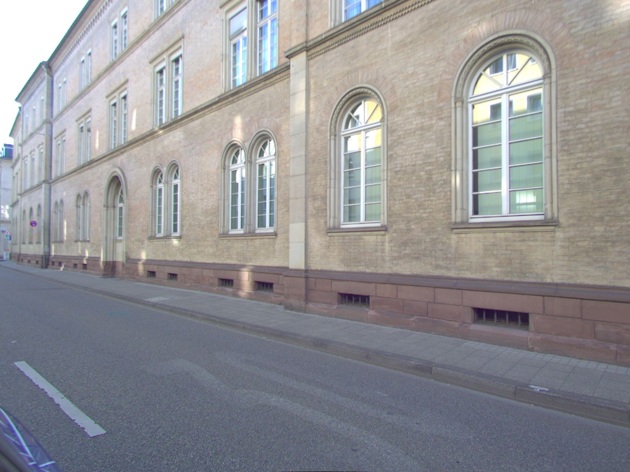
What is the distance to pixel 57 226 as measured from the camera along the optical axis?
2659 centimetres

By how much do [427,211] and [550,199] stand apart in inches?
74.1

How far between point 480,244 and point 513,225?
1.95ft

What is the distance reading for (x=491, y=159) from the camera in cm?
666

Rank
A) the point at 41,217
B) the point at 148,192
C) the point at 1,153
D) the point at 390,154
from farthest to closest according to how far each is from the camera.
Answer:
the point at 1,153 → the point at 41,217 → the point at 148,192 → the point at 390,154

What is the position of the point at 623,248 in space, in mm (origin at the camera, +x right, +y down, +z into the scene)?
(3857, 152, 4795)

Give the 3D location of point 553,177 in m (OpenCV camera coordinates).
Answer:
(3.34, -0.80, 5.40)

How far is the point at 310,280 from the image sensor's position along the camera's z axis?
341 inches

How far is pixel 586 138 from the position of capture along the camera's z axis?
201 inches

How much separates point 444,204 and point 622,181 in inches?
95.0

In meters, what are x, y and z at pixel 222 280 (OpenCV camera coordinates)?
(-2.82, 1.31, 12.08)

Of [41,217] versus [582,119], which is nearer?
[582,119]

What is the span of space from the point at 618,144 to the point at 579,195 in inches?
28.8

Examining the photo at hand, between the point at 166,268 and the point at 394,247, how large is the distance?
33.3 ft

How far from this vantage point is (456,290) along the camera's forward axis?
6.27 meters

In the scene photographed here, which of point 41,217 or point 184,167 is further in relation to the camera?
point 41,217

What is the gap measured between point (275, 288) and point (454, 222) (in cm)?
517

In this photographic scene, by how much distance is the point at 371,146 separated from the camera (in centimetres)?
794

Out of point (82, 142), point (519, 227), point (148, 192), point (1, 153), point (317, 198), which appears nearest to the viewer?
point (519, 227)

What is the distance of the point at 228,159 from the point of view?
1215 cm

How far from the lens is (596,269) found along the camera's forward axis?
16.3 ft

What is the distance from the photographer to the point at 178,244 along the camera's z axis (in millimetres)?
14056
